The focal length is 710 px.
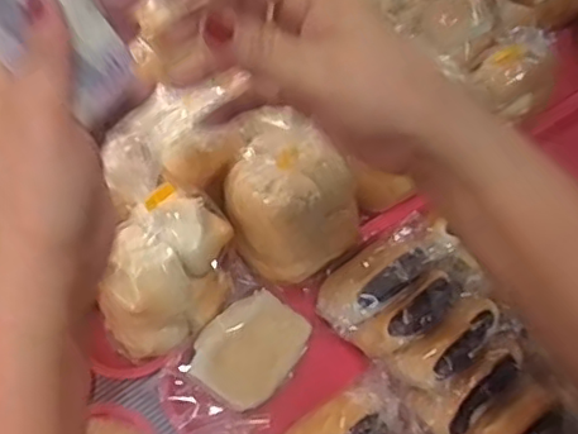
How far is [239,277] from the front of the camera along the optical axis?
0.60 m

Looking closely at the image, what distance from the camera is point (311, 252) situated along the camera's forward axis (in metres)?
0.61

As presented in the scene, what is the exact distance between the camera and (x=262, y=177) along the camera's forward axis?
56.8 centimetres

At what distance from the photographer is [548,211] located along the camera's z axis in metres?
0.32

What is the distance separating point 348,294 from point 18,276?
0.36 metres

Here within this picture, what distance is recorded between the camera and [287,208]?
55.1cm

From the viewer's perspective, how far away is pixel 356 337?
0.59m

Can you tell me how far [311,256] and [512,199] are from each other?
0.30 m

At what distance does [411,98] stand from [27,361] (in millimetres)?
189

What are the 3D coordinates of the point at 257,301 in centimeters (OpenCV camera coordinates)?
(-2.8, 7.2, 59.6)

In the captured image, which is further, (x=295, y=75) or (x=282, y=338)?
(x=282, y=338)

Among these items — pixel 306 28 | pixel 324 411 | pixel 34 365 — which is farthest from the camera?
pixel 324 411

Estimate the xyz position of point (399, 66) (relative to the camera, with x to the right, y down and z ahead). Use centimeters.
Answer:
(4.4, -6.1, 30.0)

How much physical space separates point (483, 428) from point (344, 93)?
0.37 metres

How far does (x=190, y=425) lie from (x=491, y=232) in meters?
0.34

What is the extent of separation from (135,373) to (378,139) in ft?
1.17

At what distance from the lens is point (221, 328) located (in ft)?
1.91

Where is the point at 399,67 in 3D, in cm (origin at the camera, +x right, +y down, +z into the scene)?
(4.4, -6.0, 30.0)

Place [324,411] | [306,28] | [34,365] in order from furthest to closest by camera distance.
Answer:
[324,411] > [306,28] > [34,365]

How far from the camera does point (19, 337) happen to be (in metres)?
0.27

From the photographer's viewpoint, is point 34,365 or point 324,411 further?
point 324,411

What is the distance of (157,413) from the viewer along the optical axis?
567 millimetres

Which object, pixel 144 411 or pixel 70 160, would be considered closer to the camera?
pixel 70 160
